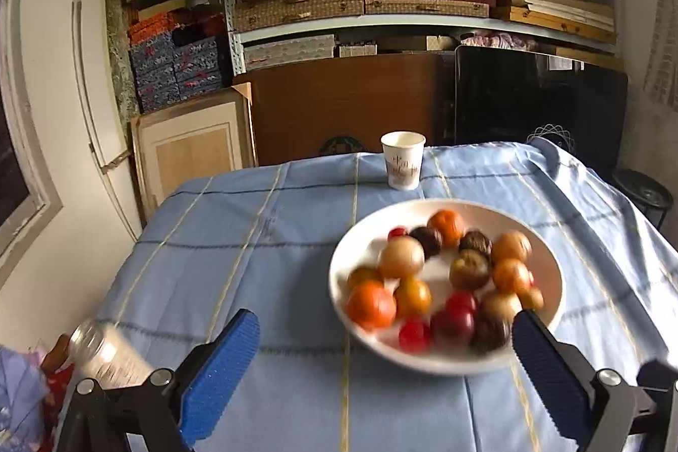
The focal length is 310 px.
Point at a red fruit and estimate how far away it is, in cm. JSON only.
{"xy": [413, 336], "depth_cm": 26.0}
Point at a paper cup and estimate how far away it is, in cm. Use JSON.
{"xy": [402, 145], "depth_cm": 47.4}
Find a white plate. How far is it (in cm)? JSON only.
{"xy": [362, 243], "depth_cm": 37.7}
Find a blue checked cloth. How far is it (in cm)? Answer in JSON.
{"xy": [332, 448], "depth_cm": 20.4}
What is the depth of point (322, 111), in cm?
123.2
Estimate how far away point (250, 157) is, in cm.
120.8
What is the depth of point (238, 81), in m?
1.126
